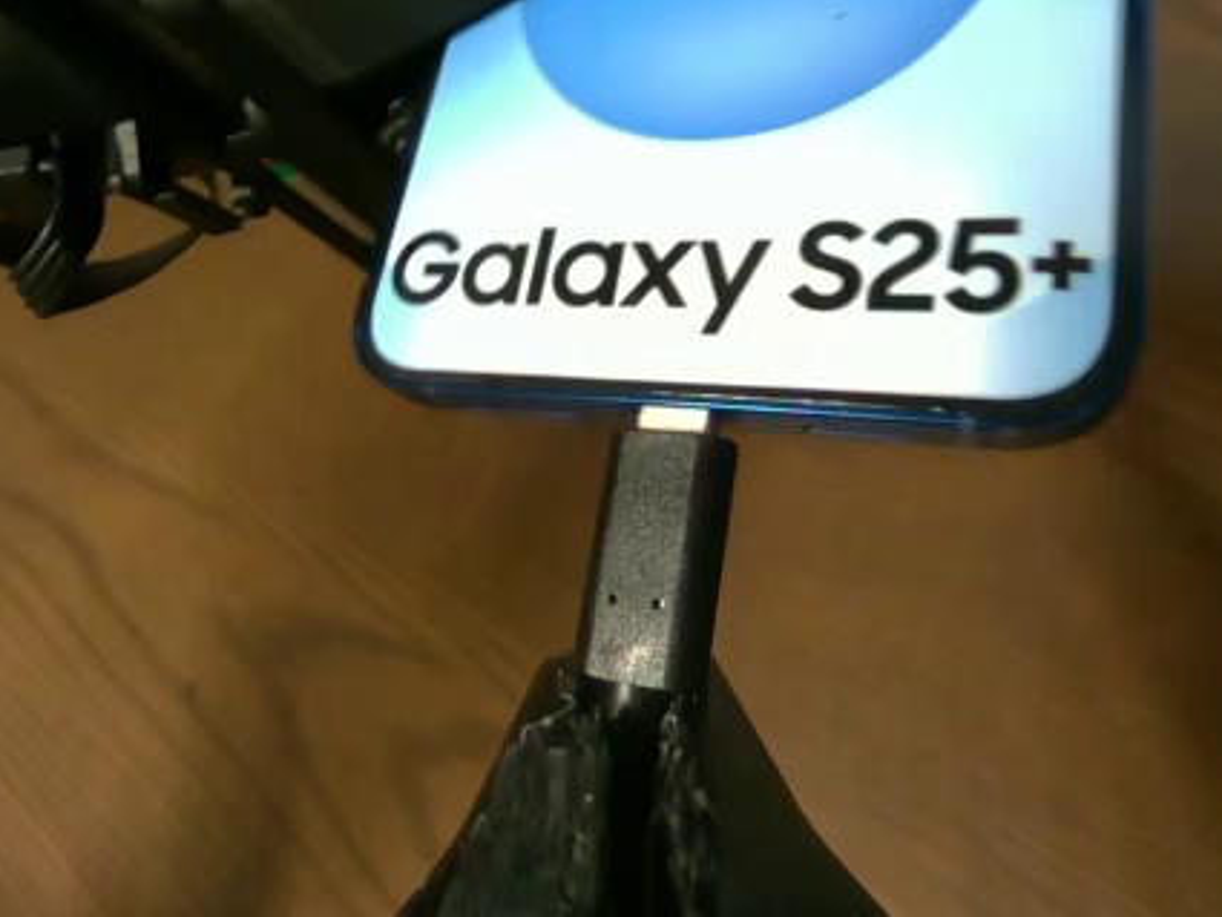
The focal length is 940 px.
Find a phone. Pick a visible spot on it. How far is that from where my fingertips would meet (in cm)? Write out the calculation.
Where the fingertips would meet: pixel (607, 738), depth: about 9.5 cm
Phone: pixel (774, 202), depth: about 8.7 cm
Ahead = object depth - fingertip depth = 8.7 - 9.5 = -0.8 cm
Right of the fingertips: about 1.6 cm
Down from the fingertips: about -5.3 cm
Total distance = sqrt(ahead^2 + right^2 + down^2) = sqrt((-0.8)^2 + 1.6^2 + (-5.3)^2) = 5.6 cm
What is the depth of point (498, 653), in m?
0.367
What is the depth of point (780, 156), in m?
0.089
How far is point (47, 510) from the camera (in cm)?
50.0
